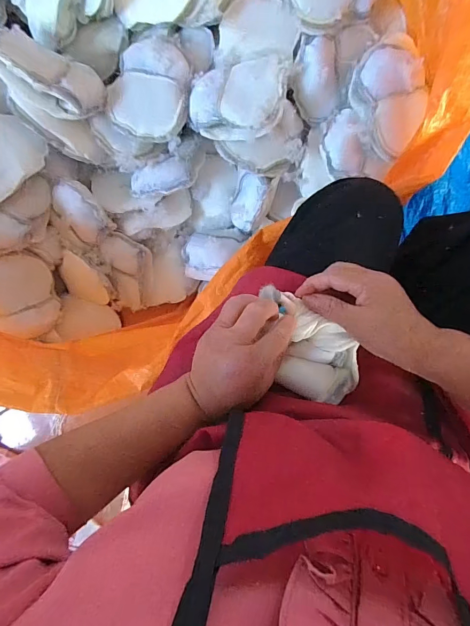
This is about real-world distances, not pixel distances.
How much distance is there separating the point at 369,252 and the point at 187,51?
0.503 metres

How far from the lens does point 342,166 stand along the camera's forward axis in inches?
23.79

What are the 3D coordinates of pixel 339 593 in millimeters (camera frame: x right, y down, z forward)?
(49, 132, 166)

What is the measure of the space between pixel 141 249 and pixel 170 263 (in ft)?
0.230

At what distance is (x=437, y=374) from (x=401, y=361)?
0.029 m

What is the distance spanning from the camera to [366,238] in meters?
0.460

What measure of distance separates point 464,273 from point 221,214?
487 mm

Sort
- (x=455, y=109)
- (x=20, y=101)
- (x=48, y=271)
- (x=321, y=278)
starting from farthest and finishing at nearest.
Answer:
(x=48, y=271)
(x=20, y=101)
(x=455, y=109)
(x=321, y=278)

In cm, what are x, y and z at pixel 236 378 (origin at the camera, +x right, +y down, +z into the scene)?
(0.2, 6.0, 32.1)

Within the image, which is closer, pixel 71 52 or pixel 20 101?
pixel 20 101

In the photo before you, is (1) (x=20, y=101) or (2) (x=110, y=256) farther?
(2) (x=110, y=256)

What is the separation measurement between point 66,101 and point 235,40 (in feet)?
1.040

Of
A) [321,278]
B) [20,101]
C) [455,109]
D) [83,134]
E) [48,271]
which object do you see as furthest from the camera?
[48,271]

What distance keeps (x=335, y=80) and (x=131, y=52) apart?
356mm

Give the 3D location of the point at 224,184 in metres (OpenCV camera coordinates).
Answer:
(-0.023, -0.271, 0.744)

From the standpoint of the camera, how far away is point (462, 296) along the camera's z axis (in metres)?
0.401

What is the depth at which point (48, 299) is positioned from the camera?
73.3 centimetres

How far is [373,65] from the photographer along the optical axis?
1.855 ft

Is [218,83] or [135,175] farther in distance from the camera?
[135,175]

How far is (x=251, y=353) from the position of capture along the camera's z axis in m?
0.317

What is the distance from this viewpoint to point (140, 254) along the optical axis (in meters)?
0.740

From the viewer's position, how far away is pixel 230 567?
0.177 m

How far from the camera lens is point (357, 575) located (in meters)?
0.176
